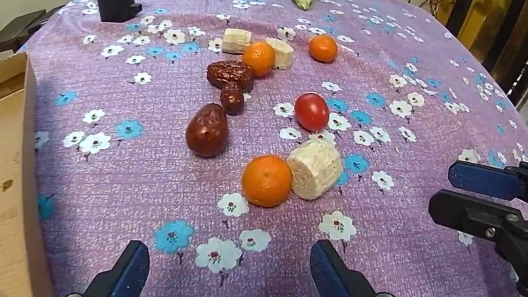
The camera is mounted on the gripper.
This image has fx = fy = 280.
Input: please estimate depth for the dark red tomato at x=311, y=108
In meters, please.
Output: Maybe 0.213 m.
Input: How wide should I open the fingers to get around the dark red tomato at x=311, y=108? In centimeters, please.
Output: 2.9 cm, roughly.
